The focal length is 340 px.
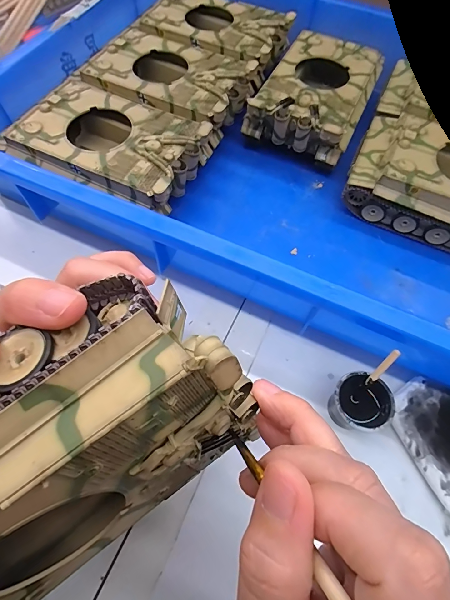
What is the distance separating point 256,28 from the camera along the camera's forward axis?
36.4 cm

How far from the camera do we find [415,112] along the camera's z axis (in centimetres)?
31.8

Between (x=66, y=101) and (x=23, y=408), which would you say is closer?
(x=23, y=408)

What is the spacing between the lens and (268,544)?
9.0 centimetres

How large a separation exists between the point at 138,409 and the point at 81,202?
0.609 feet

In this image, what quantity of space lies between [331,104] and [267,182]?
9.0cm

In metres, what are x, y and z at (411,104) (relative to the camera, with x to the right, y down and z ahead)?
(0.178, -0.187, 0.321)

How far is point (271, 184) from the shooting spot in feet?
1.107

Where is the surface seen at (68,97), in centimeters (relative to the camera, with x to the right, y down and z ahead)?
(-14.2, -18.3, 30.4)

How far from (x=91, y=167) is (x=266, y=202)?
0.521 ft

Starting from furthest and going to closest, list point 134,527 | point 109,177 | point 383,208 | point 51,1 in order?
1. point 51,1
2. point 383,208
3. point 109,177
4. point 134,527

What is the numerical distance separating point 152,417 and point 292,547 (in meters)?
0.051

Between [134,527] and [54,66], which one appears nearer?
[134,527]

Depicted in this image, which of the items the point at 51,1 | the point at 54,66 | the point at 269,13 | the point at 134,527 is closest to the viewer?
the point at 134,527

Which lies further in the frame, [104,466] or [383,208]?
[383,208]

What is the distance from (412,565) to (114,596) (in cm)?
19.9

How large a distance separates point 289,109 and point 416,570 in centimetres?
32.9

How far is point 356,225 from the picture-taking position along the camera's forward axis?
1.043ft

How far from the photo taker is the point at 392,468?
228 millimetres

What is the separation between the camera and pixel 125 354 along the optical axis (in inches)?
4.03

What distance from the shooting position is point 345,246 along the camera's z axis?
0.308 meters

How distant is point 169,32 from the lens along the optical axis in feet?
1.210

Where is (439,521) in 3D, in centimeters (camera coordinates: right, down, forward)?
(13.8, 14.3, 21.6)
